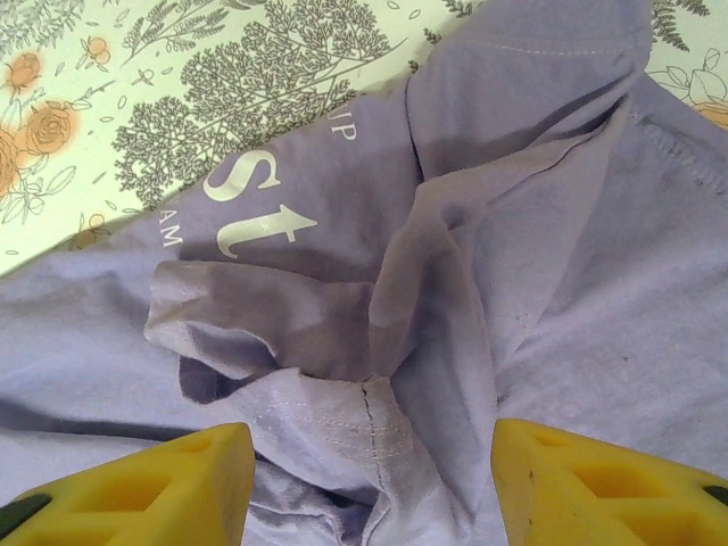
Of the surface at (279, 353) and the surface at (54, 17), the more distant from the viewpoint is the surface at (54, 17).
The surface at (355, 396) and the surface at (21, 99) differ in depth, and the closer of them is the surface at (355, 396).
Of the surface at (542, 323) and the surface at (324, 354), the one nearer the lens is the surface at (324, 354).
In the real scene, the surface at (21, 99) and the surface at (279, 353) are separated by 21.9cm, point to point.
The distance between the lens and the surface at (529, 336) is 19.5cm.
